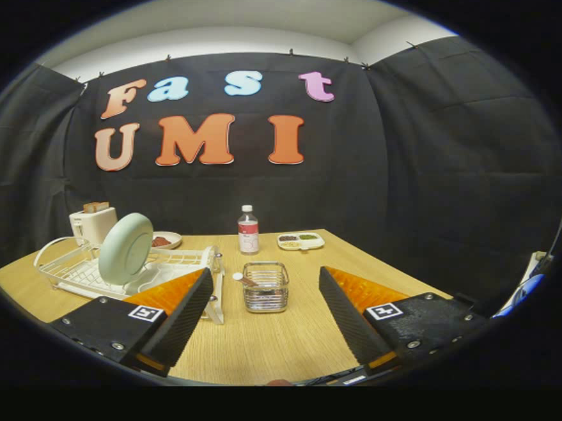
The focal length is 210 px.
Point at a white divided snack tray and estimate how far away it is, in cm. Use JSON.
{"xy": [300, 241], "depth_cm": 70.8}
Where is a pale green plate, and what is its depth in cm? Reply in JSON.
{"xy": [125, 248], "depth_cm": 30.8}
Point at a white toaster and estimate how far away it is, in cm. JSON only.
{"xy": [93, 225], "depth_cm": 56.0}
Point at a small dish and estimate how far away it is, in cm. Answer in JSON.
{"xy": [166, 239], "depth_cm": 73.9}
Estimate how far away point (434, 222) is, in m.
0.68
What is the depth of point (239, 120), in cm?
85.2
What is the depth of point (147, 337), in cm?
5.7
